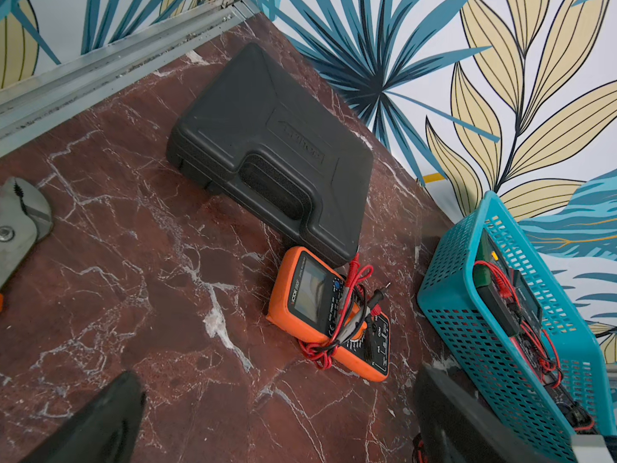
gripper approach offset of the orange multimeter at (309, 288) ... 17.3 centimeters.
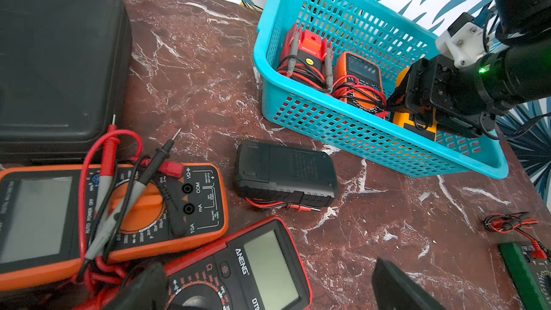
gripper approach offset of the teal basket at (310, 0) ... 37.5 centimeters.
